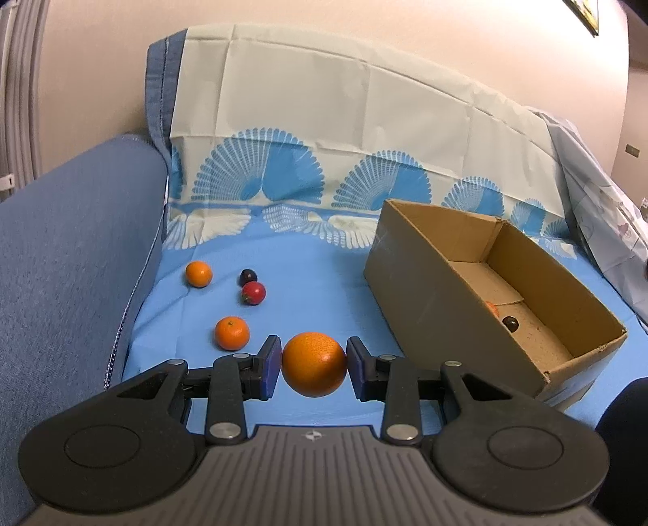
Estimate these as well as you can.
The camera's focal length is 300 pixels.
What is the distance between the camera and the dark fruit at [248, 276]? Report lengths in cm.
About 41.3 cm

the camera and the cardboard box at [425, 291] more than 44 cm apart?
No

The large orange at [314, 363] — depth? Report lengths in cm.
About 13.5 cm

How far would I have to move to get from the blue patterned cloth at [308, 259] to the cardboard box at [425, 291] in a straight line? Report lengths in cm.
About 22.7 cm

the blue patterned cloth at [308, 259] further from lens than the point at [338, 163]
No

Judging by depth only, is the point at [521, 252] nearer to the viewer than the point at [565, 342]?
No

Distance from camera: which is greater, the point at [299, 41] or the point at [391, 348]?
The point at [299, 41]

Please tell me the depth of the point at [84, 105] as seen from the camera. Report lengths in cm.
About 53.8 cm

